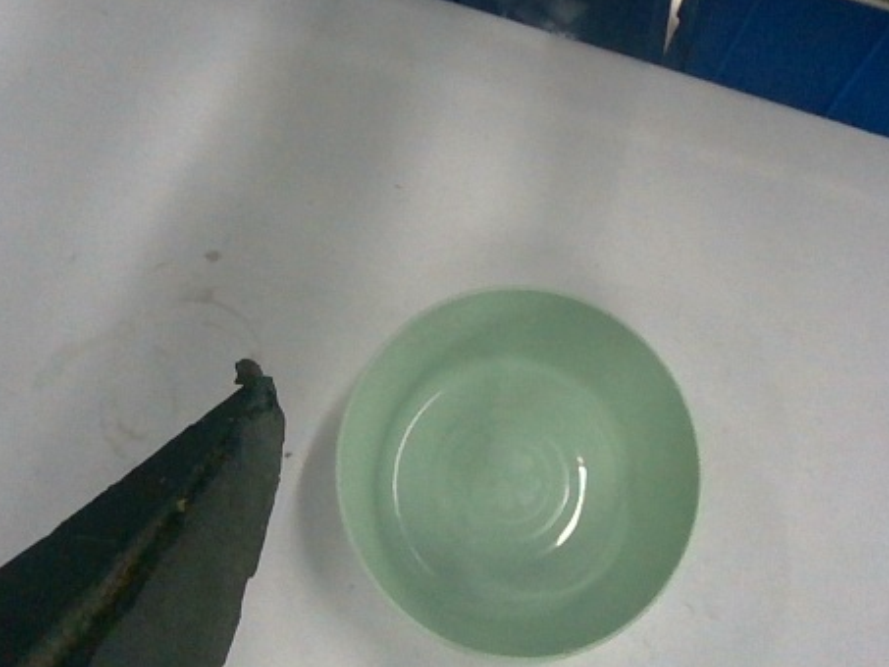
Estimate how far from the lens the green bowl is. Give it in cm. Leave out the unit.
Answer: 29.4
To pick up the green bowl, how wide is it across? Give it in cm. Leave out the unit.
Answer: 11.7
